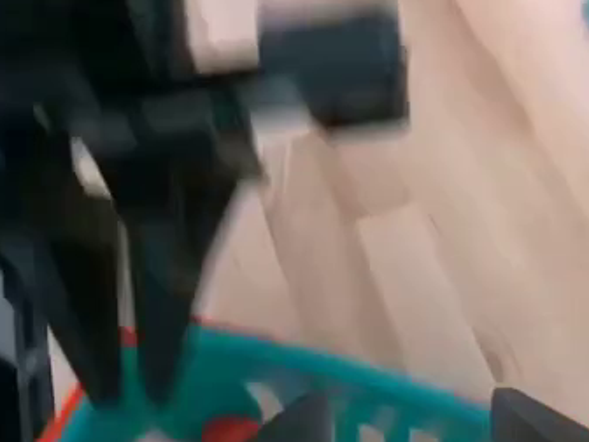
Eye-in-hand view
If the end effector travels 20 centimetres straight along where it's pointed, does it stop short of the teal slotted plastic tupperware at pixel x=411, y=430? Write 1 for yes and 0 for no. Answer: 0
